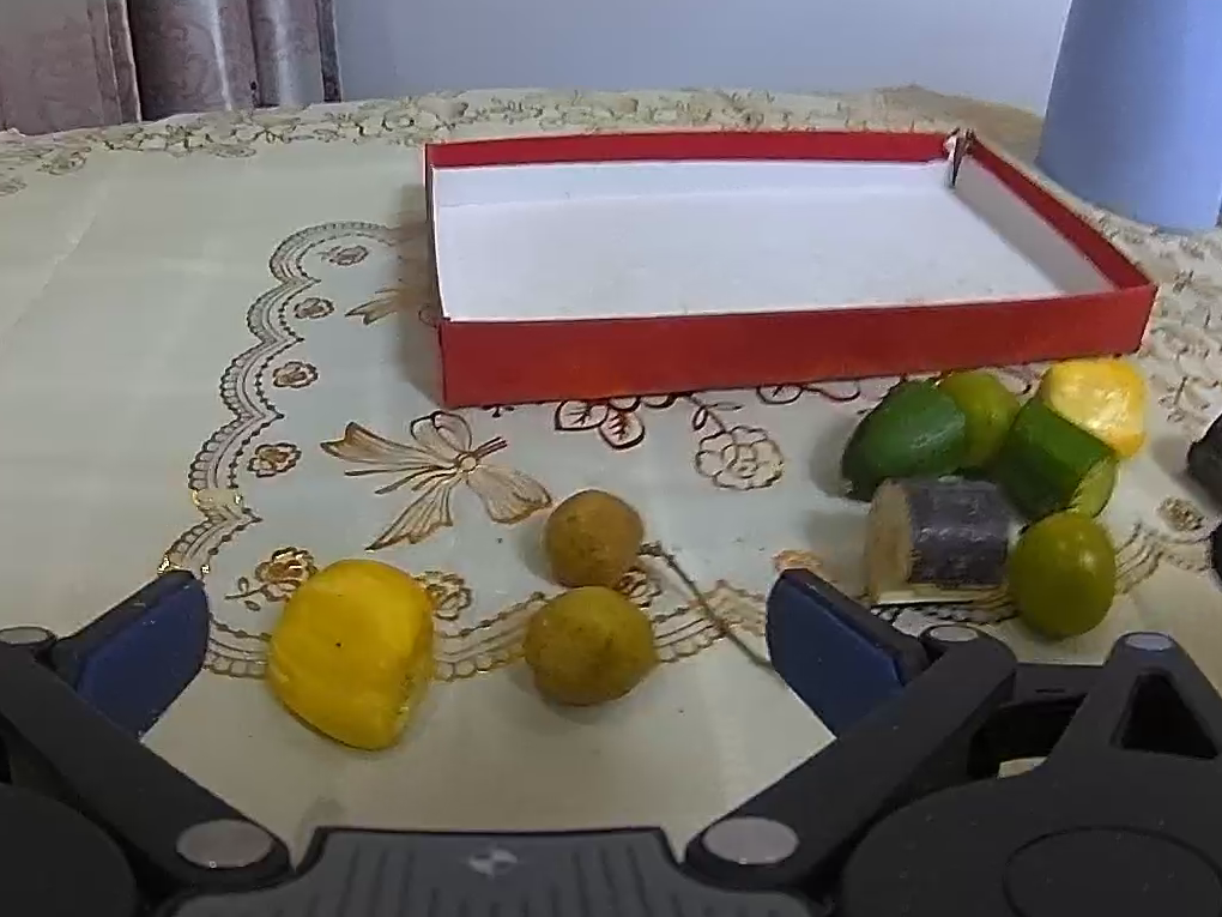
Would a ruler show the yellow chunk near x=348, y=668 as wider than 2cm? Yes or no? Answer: yes
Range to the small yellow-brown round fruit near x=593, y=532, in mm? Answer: 234
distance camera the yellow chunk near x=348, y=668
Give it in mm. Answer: 196
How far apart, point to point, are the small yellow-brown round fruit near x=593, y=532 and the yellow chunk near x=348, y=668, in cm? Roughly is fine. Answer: 8
